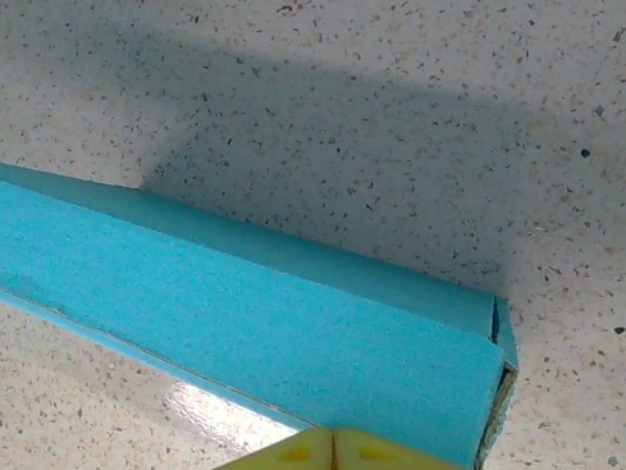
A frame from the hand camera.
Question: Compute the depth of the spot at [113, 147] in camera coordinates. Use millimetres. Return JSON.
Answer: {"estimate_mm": 292}

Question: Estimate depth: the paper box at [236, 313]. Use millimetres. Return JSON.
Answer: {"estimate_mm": 111}

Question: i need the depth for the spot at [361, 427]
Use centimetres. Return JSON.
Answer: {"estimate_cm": 9.7}

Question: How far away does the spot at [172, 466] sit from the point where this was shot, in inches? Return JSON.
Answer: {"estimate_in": 10.3}

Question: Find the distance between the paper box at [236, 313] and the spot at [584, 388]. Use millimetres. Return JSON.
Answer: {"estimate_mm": 164}

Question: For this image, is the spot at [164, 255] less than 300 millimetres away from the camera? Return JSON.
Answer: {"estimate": true}

